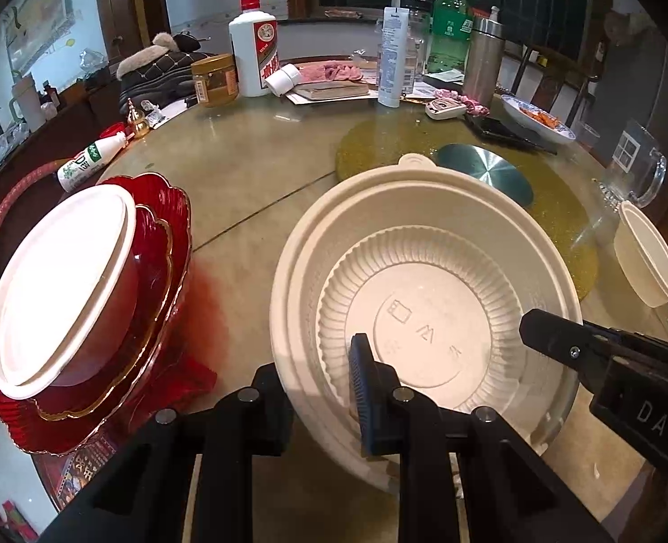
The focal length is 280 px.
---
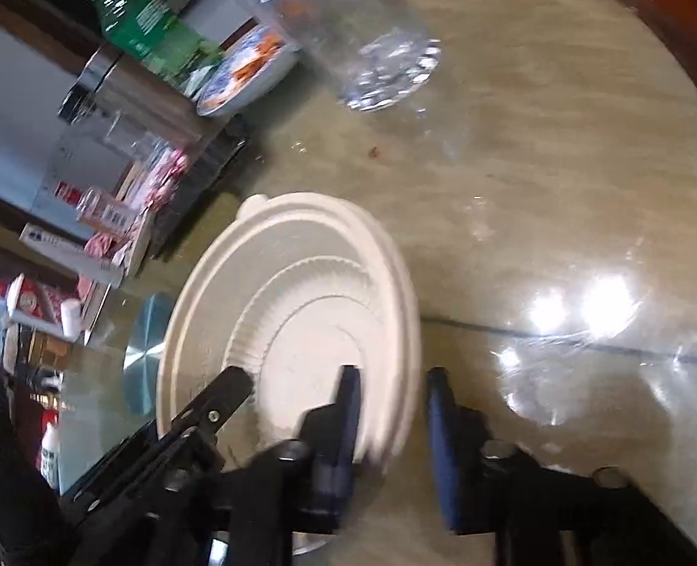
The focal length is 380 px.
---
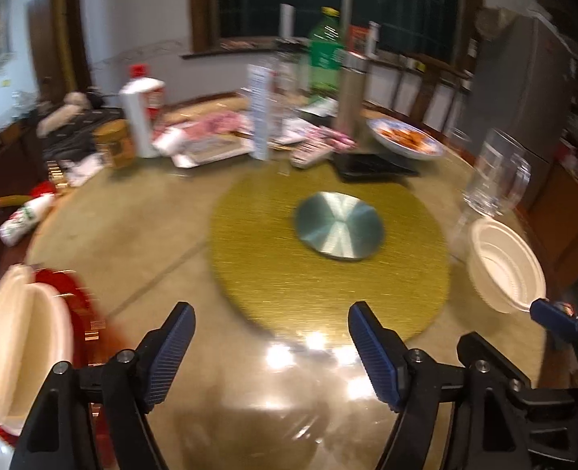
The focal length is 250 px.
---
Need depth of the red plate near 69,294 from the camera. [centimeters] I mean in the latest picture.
15.8
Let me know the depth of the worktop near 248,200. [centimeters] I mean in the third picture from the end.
25.6
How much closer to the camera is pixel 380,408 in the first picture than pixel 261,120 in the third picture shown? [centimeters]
28.8
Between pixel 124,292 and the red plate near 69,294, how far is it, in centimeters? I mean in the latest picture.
9.2
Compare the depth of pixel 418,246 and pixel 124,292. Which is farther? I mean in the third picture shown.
pixel 418,246
